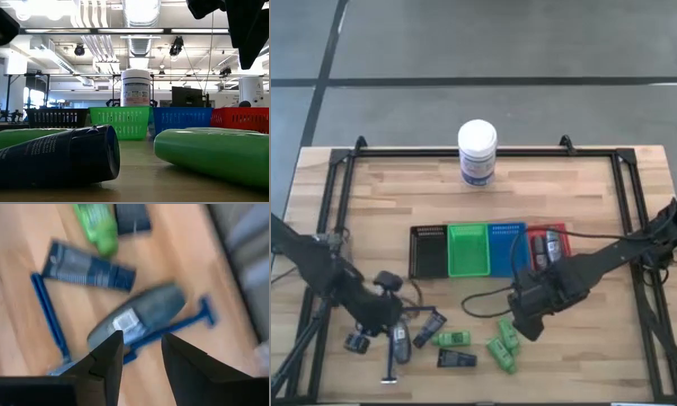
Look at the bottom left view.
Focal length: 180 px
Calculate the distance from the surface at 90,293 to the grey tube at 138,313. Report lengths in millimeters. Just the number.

62

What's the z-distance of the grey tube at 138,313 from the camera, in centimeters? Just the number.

19.4

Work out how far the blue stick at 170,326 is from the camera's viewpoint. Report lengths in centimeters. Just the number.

22.8

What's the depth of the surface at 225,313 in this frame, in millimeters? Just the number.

251

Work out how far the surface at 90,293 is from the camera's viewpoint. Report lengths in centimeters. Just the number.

21.0

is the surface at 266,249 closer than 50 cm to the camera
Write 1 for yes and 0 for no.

1

